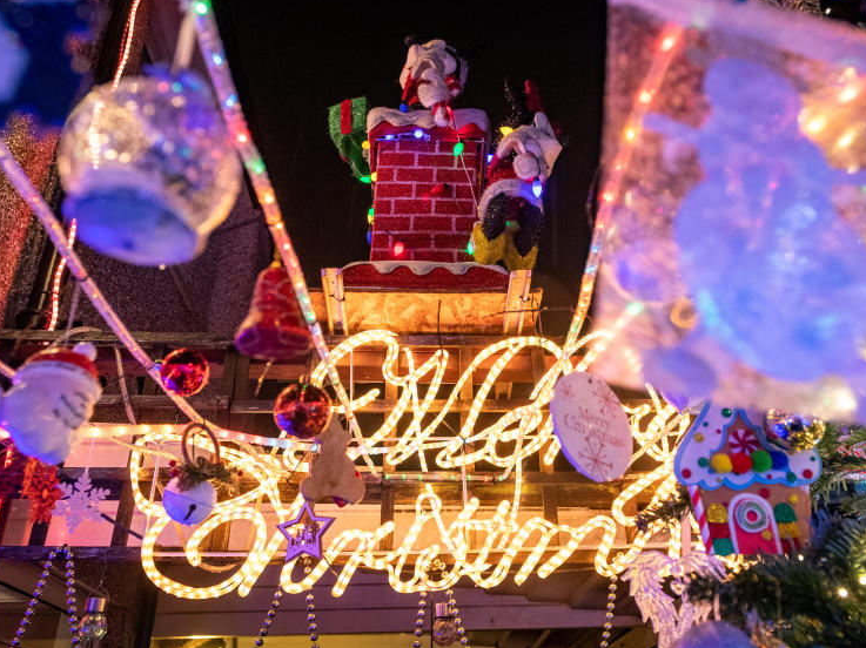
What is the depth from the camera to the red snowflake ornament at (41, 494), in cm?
283.8
